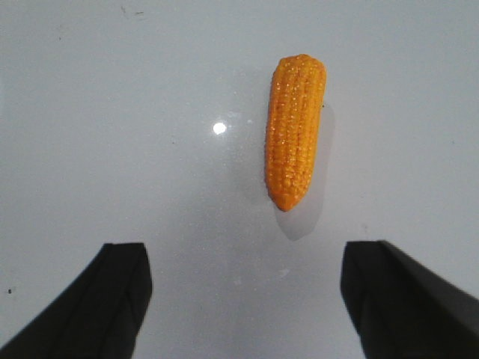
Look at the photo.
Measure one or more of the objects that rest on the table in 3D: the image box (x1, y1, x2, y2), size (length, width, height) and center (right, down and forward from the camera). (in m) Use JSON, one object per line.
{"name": "orange corn cob", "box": [265, 55, 326, 211], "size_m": [0.127, 0.042, 0.043], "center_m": [0.043, -0.037, 0.303]}

